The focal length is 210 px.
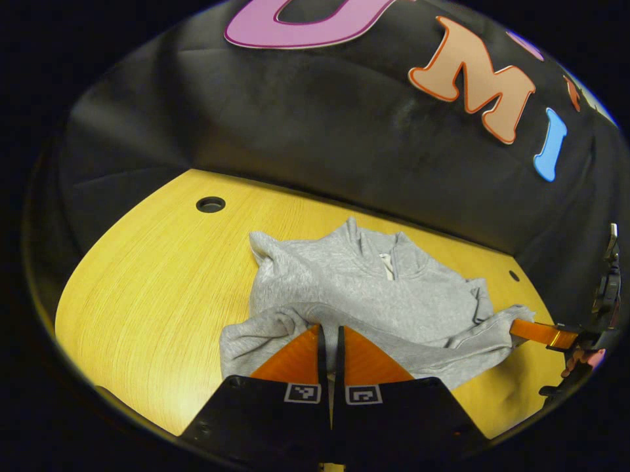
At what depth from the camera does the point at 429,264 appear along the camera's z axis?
30.7 cm

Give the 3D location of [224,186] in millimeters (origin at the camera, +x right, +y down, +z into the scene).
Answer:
(-185, -113, 386)

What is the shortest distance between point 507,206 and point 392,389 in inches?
22.26

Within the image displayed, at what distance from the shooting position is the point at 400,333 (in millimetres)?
208

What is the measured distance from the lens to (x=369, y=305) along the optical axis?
0.232m

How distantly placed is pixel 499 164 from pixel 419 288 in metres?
0.362

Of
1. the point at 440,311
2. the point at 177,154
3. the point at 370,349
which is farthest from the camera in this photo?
the point at 177,154

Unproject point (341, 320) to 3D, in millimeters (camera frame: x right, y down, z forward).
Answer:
(20, 77, 154)

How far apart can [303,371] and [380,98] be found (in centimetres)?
40.1

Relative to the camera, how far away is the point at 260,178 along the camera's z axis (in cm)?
41.1

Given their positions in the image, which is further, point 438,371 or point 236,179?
point 236,179

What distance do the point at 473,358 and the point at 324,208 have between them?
0.383 metres

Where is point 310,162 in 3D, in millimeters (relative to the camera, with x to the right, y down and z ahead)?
(-12, -156, 374)

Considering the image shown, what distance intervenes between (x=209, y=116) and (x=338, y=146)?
268mm

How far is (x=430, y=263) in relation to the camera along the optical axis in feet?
1.012

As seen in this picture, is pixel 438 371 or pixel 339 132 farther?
pixel 339 132

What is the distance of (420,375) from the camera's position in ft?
0.462

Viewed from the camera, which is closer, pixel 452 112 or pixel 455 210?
pixel 452 112

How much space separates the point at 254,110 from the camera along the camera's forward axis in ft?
0.994

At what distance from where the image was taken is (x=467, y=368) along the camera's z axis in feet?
0.480

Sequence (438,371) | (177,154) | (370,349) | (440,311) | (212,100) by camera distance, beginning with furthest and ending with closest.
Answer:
1. (177,154)
2. (212,100)
3. (440,311)
4. (438,371)
5. (370,349)

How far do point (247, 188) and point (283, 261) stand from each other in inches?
10.06

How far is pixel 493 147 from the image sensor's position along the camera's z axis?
27.6 cm
